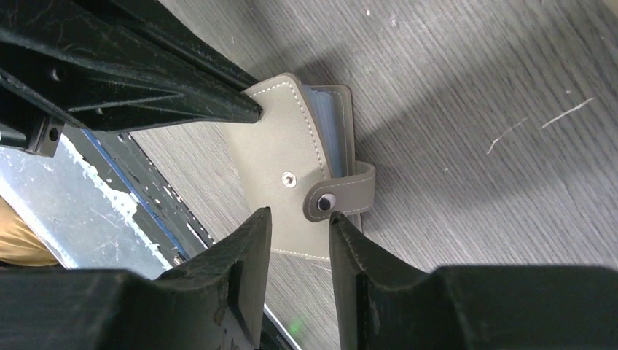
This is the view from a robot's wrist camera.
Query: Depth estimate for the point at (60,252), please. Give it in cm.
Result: 61.5 centimeters
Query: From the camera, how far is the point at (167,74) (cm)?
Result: 11.7 centimeters
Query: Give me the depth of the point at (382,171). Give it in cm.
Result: 16.6 centimeters
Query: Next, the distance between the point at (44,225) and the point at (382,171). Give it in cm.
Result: 66.2 centimeters
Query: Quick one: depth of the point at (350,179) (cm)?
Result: 14.9 centimeters
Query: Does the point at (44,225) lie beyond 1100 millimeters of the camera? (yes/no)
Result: no
